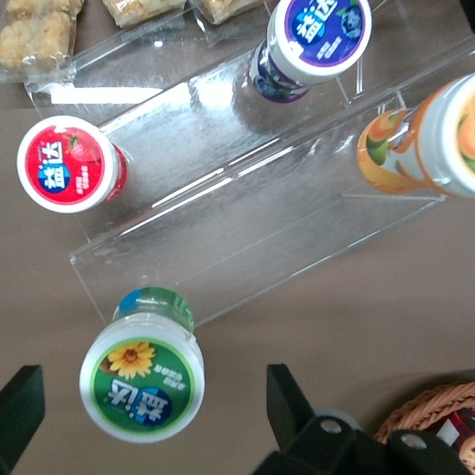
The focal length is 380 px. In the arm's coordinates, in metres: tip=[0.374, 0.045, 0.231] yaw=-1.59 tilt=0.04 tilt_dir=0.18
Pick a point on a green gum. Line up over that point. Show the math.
Green gum: at (142, 382)
Spot straight below the gripper: (159, 361)
Error right in the picture ≈ -0.008 m
Error up in the picture ≈ -0.009 m
Picture right, in the arm's axes = (cos(yaw), sin(yaw)) = (cos(-1.59), sin(-1.59)) = (-0.019, -1.000)
Picture up, in the arm's axes = (-sin(yaw), cos(yaw)) = (1.000, -0.019)
Move = error right × picture right + error up × picture up = -0.008 × (-0.019, -1.000) + (-0.009) × (1.000, -0.019) = (-0.009, 0.008) m
Target = tip + move = (0.374, 0.045) + (-0.009, 0.008) = (0.365, 0.053) m
Length of the move = √((-0.009)² + 0.008²) = 0.012 m
Already lined up (within 0.02 m)? 0.012 < 0.02, so yes
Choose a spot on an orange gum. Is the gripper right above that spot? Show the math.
Orange gum: at (440, 137)
Spot straight below the gripper: (159, 361)
Error right in the picture ≈ 0.120 m
Error up in the picture ≈ 0.092 m
Picture right, in the arm's axes = (cos(yaw), sin(yaw)) = (cos(-1.59), sin(-1.59)) = (-0.019, -1.000)
Picture up, in the arm's axes = (-sin(yaw), cos(yaw)) = (1.000, -0.019)
Move = error right × picture right + error up × picture up = 0.120 × (-0.019, -1.000) + 0.092 × (1.000, -0.019) = (0.090, -0.122) m
Target = tip + move = (0.374, 0.045) + (0.090, -0.122) = (0.464, -0.077) m
Length of the move = √(0.090² + (-0.122)²) = 0.152 m
Lined up (within 0.02 m)? 0.152 ≥ 0.02, so no
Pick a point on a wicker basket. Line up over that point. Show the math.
Wicker basket: at (429, 421)
Spot straight below the gripper: (159, 361)
Error right in the picture ≈ 0.234 m
Error up in the picture ≈ -0.139 m
Picture right, in the arm's axes = (cos(yaw), sin(yaw)) = (cos(-1.59), sin(-1.59)) = (-0.019, -1.000)
Picture up, in the arm's axes = (-sin(yaw), cos(yaw)) = (1.000, -0.019)
Move = error right × picture right + error up × picture up = 0.234 × (-0.019, -1.000) + (-0.139) × (1.000, -0.019) = (-0.143, -0.231) m
Target = tip + move = (0.374, 0.045) + (-0.143, -0.231) = (0.231, -0.186) m
Length of the move = √((-0.143)² + (-0.231)²) = 0.272 m
Already lined up (within 0.02 m)? 0.272 ≥ 0.02, so no
